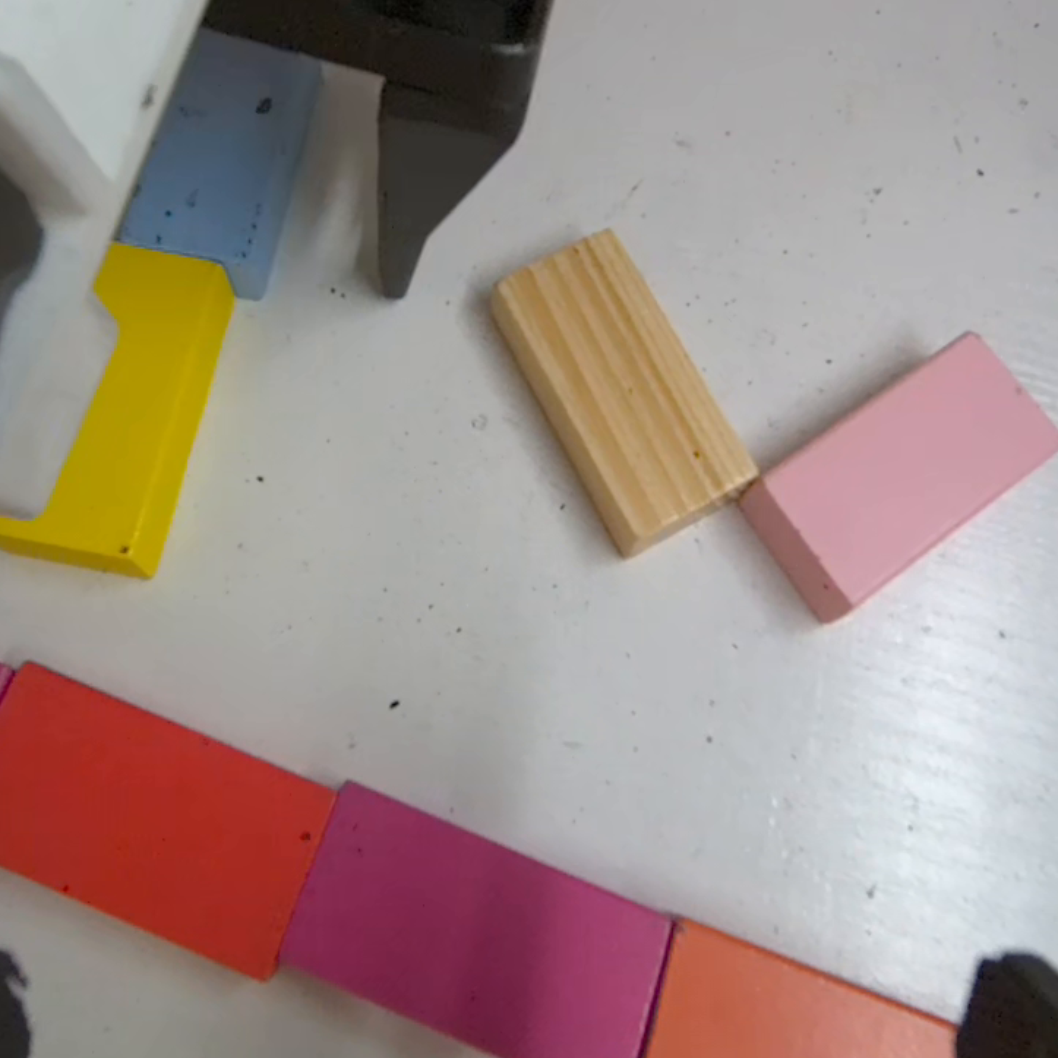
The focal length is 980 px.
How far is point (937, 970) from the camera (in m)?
0.177
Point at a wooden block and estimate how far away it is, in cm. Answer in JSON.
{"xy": [644, 432], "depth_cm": 19.3}
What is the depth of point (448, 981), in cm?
15.9
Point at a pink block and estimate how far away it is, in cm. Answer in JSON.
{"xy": [947, 438], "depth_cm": 19.5}
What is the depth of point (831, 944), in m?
0.177
